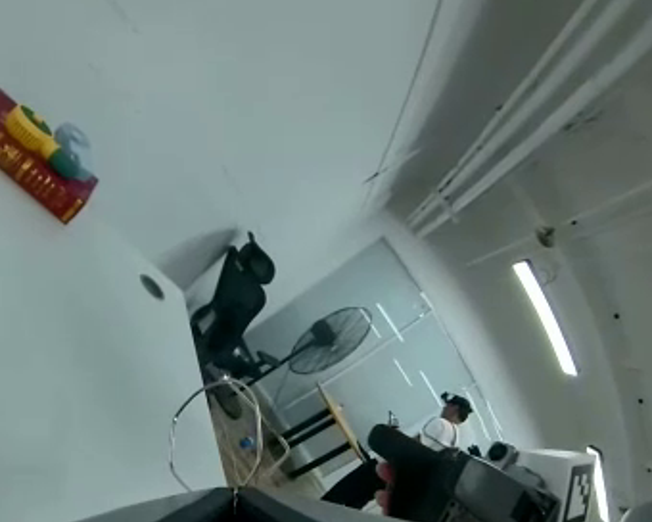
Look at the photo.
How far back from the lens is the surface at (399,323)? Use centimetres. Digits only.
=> 360.8
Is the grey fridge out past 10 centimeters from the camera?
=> not in view
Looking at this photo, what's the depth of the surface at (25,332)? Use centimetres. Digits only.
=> 16.9
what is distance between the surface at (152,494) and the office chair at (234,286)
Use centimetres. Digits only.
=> 146.9
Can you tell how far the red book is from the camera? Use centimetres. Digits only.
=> 27.4
